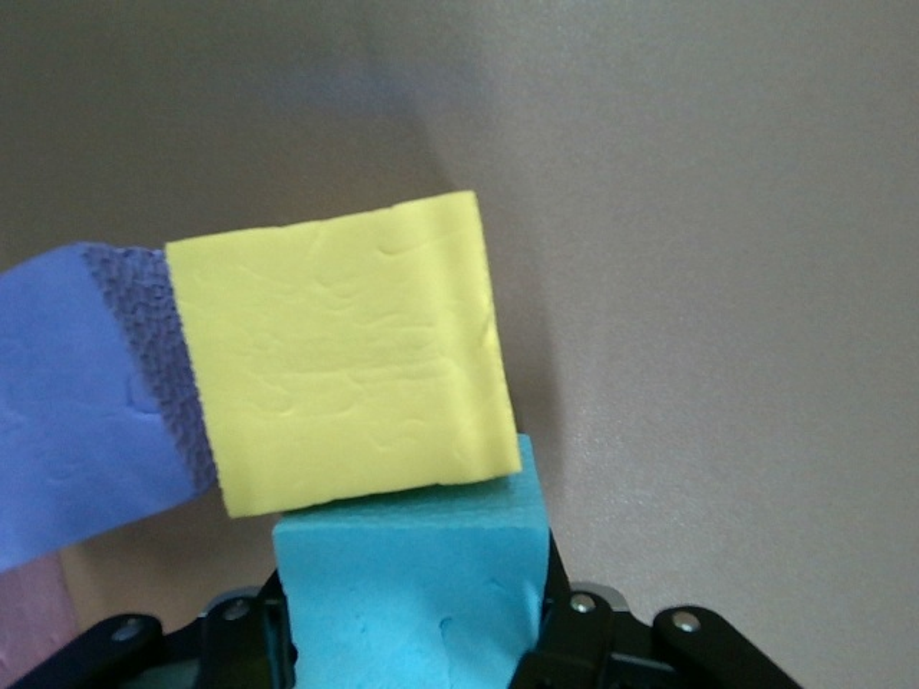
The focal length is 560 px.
- finger alignment to the yellow foam cube at pixel (345, 353): 1.3 centimetres to the left, then 6.4 centimetres up.
- fingertip-nearest of the light blue foam cube at pixel (408, 590), the purple foam cube at pixel (71, 432): The light blue foam cube.
- the yellow foam cube at pixel (345, 353) depth from viewpoint: 11.1 centimetres.
